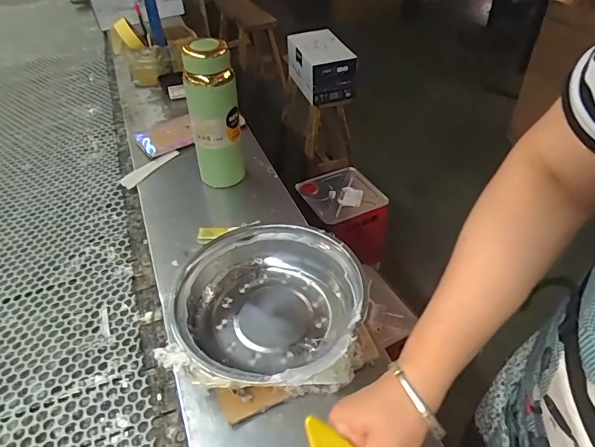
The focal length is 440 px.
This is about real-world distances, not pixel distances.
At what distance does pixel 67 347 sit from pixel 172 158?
0.397 metres

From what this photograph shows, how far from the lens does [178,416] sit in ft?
1.631

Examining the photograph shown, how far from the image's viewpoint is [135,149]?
86.0 centimetres

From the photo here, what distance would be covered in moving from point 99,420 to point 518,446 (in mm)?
440

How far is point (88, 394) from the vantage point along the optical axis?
1.717 ft

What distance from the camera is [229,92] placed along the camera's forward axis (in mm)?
673

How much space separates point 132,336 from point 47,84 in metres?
0.946

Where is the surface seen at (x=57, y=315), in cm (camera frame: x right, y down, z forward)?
(-33.8, 12.9, 61.5)

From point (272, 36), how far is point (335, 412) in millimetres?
2510

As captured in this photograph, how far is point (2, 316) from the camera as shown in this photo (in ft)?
2.043

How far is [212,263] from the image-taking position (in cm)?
56.5

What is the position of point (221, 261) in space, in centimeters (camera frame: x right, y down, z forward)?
(-9.9, 5.0, 57.3)

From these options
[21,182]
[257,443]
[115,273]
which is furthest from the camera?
[21,182]

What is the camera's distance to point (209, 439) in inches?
17.97

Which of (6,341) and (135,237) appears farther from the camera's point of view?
(135,237)

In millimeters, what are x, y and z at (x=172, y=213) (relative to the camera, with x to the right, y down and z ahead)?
(-210, -17, 731)

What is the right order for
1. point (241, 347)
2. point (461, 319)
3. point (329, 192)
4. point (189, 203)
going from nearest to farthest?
1. point (461, 319)
2. point (241, 347)
3. point (189, 203)
4. point (329, 192)

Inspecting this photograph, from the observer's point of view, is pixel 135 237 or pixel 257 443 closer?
pixel 257 443

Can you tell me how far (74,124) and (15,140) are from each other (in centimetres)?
13.1

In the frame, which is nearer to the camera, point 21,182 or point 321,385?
point 321,385

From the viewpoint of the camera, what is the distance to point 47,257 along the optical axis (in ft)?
2.306

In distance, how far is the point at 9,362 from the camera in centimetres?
56.4

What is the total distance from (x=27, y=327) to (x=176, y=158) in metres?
0.384
